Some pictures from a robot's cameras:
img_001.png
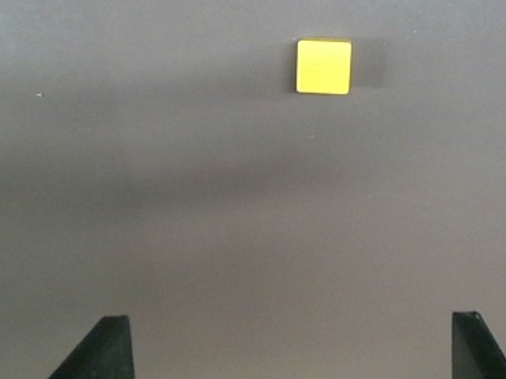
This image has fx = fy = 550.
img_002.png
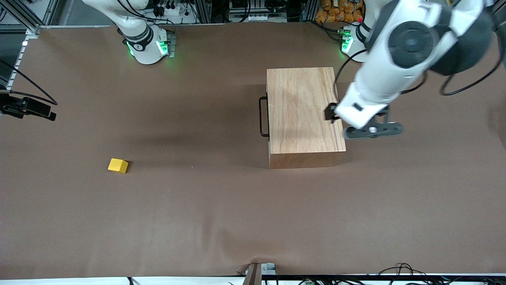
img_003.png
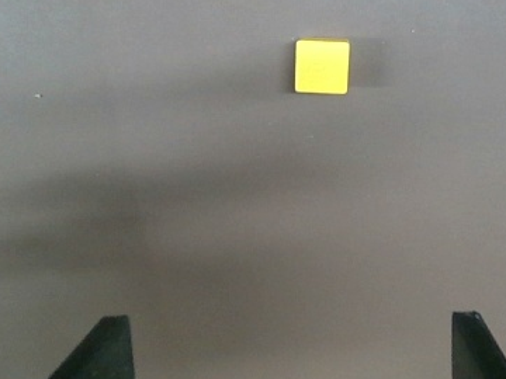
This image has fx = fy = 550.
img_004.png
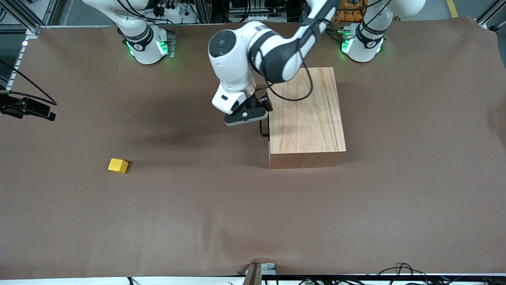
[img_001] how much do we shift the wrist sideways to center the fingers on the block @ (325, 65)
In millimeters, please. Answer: Right 12 mm.
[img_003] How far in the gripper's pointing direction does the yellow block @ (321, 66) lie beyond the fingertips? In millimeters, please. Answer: 367 mm.
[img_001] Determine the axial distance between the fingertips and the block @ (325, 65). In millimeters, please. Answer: 367 mm.
